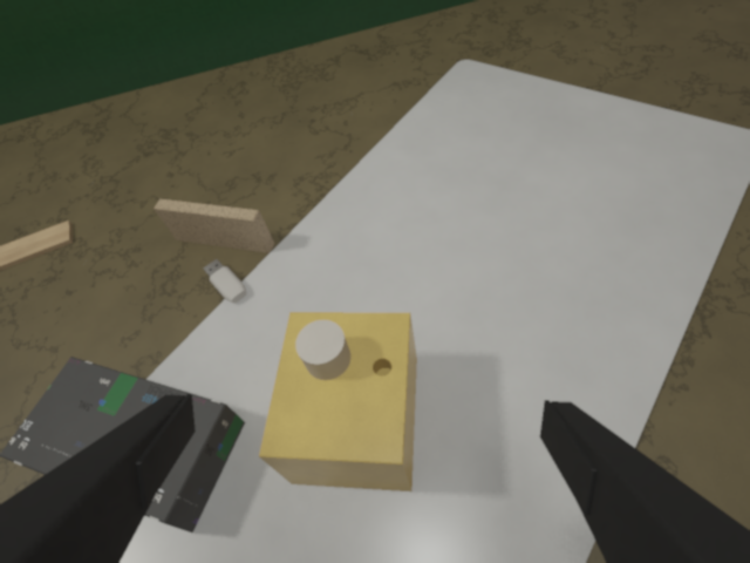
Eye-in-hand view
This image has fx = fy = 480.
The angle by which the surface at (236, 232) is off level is 90 deg.
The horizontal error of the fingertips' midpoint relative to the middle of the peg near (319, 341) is 0.069 m.
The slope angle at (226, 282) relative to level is 0 deg.
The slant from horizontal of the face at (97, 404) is 0 deg.
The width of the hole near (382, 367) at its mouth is 0.010 m.
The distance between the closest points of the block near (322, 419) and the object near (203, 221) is 0.098 m.
